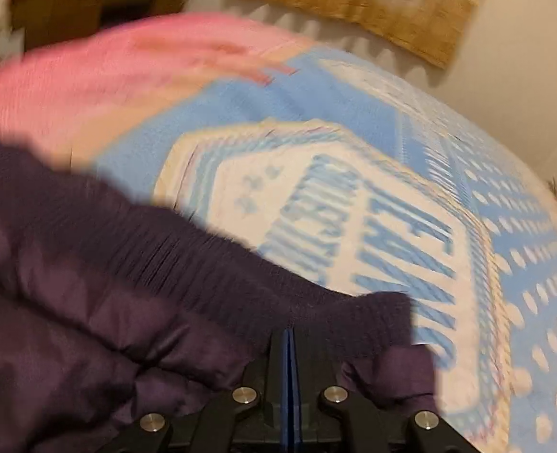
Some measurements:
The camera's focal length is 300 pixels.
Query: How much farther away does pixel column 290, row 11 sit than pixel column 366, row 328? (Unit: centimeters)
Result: 135.3 cm.
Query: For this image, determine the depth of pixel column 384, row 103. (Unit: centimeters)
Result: 50.0 cm.
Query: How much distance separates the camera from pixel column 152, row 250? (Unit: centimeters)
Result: 11.8 cm.
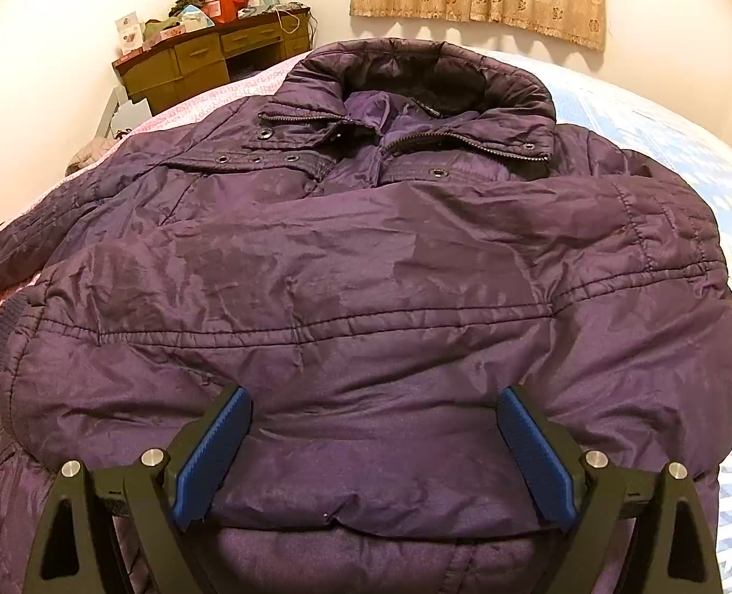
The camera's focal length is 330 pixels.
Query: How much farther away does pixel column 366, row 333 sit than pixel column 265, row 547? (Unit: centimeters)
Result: 4.1 cm.
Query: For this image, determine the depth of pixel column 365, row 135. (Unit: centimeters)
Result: 20.2 cm.
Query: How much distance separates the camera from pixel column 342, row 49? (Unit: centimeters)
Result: 25.0 cm.
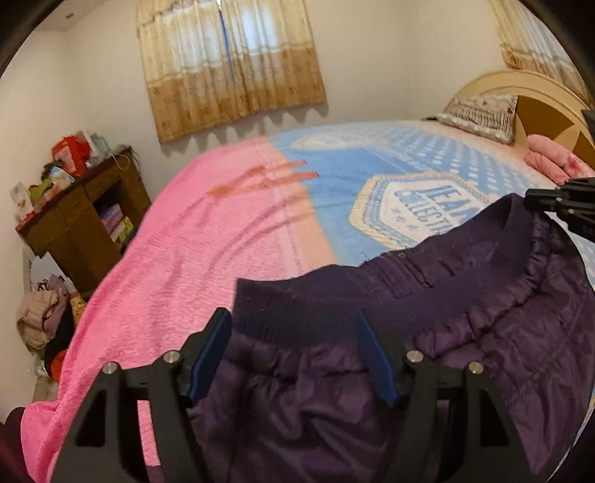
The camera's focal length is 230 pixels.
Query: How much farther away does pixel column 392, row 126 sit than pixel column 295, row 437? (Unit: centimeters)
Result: 80.9 cm.
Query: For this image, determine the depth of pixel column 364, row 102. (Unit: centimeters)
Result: 162.9 cm.
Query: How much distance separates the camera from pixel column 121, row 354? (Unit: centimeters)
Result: 19.6 cm.
